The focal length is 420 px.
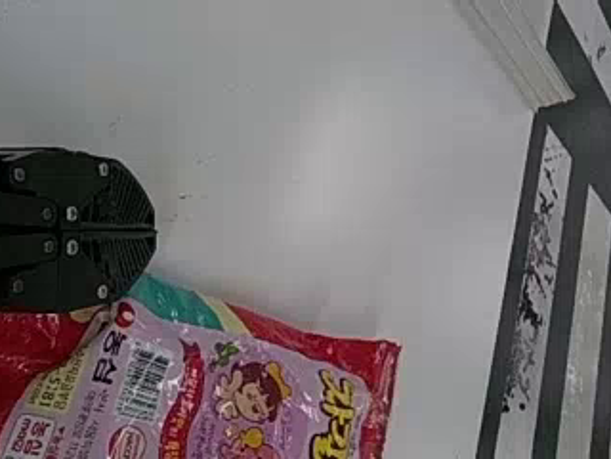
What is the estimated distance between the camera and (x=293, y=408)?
208 mm

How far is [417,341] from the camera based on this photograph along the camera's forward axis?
37.0 cm

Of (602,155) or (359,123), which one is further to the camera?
(602,155)

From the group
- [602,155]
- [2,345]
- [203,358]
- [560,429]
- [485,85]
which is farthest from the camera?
[602,155]

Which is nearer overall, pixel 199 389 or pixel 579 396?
pixel 199 389

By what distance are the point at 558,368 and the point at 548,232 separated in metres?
0.800

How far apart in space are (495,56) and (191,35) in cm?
38.3

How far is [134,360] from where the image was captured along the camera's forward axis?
0.557 ft

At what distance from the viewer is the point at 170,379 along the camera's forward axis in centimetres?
17.7

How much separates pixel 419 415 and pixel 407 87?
0.291 meters

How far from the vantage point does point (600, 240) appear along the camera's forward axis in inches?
120.21

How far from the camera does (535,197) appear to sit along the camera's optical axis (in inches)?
93.31

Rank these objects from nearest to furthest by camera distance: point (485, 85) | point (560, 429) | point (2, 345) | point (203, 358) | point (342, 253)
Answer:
point (2, 345)
point (203, 358)
point (342, 253)
point (485, 85)
point (560, 429)

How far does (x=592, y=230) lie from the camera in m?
2.945

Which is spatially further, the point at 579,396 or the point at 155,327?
the point at 579,396

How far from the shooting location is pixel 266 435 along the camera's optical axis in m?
0.193

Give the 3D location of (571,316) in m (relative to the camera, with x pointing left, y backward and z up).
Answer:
(-1.653, -2.657, -0.541)

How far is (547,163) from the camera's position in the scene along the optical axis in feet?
8.162

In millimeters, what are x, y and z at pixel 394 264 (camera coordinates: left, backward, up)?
(-74, -353, -30)

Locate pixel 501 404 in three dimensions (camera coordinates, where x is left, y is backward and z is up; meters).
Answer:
(-0.938, -2.038, -0.841)

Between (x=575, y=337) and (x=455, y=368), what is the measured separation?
281.4 cm

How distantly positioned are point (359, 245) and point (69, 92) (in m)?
0.219

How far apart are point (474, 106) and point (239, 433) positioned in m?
0.405
